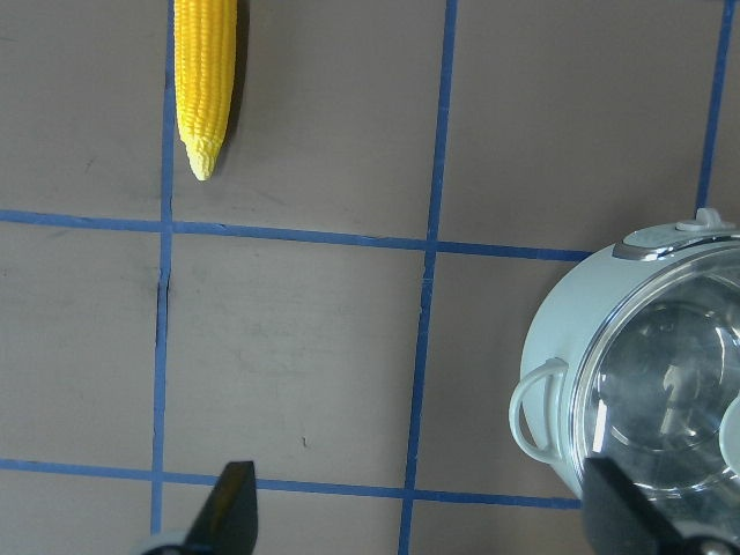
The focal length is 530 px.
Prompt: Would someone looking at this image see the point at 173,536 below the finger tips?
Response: yes

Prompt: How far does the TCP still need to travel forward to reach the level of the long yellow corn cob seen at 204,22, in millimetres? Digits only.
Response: 287

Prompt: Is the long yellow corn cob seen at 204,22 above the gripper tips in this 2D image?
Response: yes

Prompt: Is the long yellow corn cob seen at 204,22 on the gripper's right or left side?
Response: left

